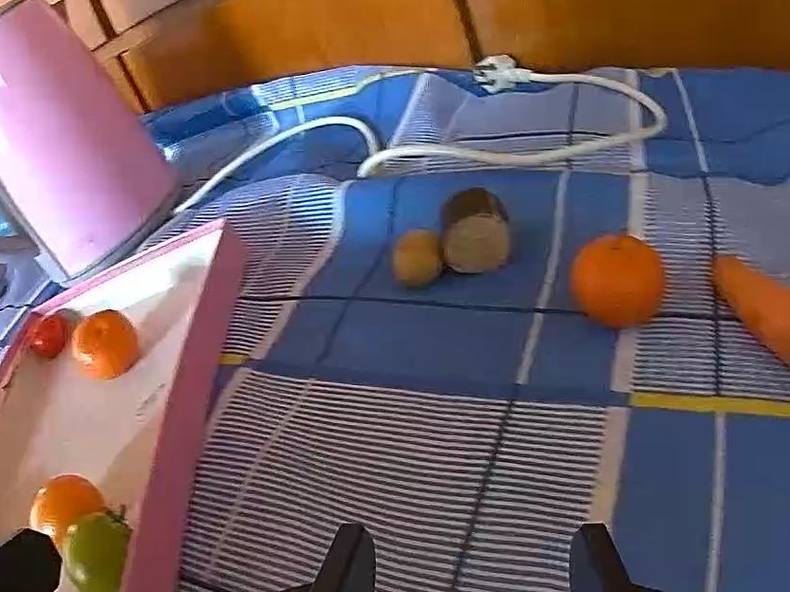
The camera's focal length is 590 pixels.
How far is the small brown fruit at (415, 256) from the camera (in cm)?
29.5
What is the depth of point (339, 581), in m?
0.096
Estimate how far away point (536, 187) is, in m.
0.296
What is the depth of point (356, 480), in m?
0.214
